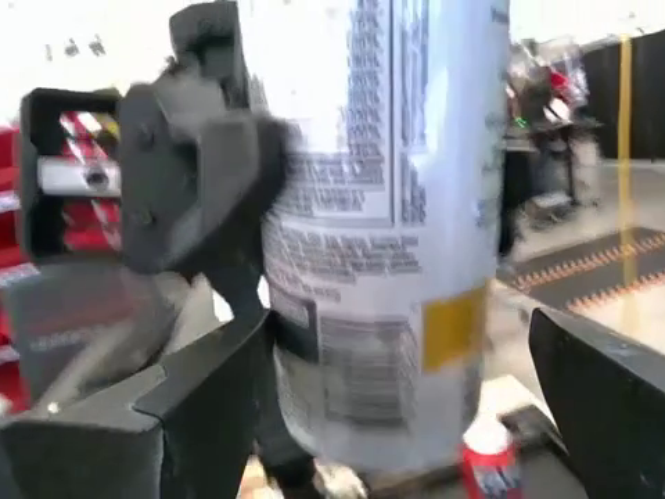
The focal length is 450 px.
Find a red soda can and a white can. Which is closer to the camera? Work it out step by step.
Red soda can: at (492, 471), depth ≈ 50.9 cm
White can: at (377, 71), depth ≈ 8.0 cm
Comparison: 8.0 < 50.9
Closer: white can
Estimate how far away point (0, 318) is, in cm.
219.7
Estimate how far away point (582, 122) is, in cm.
479.4
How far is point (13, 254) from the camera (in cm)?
202.1
